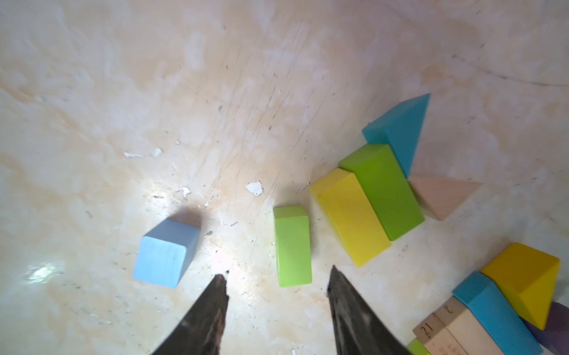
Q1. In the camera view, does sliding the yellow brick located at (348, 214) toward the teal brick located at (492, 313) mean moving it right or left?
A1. right

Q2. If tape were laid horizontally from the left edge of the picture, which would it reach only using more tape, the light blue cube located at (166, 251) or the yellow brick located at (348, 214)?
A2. the yellow brick

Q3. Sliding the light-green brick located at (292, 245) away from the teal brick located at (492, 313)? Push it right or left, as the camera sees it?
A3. left

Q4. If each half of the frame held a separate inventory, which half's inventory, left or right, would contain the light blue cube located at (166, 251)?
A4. left

